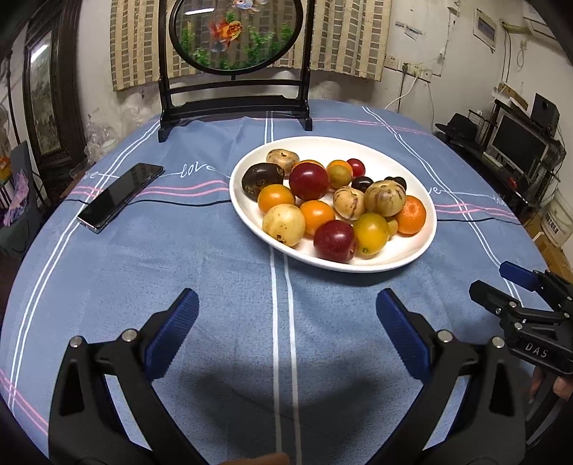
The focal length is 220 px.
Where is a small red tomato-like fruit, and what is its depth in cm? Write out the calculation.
Location: (335, 241)
Edges: (314, 236), (356, 244)
Apparent size = sqrt((356 - 314)^2 + (244 - 236)^2) = 43 px
Physical size: about 3.7 cm
Depth = focal length * physical size / apparent size = 220 * 3.7 / 43 = 18.9 cm
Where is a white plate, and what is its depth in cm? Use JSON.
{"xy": [400, 250], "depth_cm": 20.9}
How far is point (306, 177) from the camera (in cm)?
20.7
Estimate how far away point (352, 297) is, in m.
0.184
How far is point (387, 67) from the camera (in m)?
0.881
